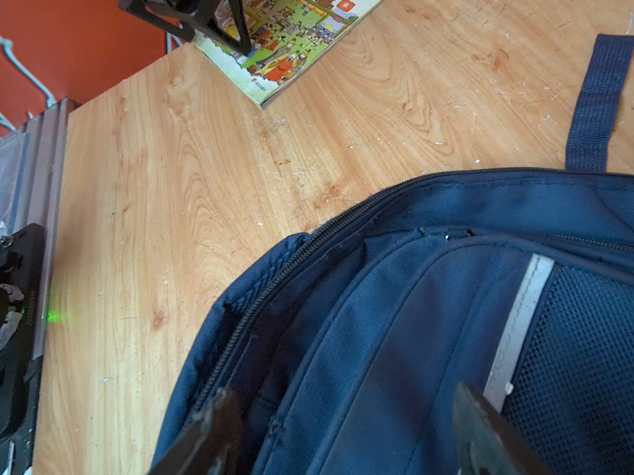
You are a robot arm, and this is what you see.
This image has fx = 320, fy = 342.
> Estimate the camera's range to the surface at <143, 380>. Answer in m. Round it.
0.27
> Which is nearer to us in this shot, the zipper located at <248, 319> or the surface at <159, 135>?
zipper located at <248, 319>
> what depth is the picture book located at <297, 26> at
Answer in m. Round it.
0.37
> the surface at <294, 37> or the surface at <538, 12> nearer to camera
surface at <538, 12>
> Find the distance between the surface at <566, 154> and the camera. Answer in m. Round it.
0.20
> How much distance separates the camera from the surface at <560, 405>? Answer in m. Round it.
0.13
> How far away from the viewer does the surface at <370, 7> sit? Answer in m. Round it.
0.34
